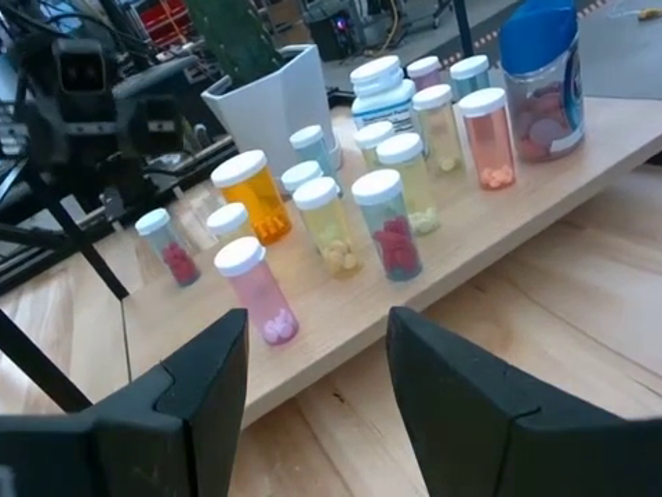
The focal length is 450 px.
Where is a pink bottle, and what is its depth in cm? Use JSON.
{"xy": [239, 261], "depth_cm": 24.7}
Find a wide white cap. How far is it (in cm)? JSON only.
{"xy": [246, 164], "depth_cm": 35.5}
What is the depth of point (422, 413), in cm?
8.5
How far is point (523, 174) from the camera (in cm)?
31.4
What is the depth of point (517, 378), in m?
0.07
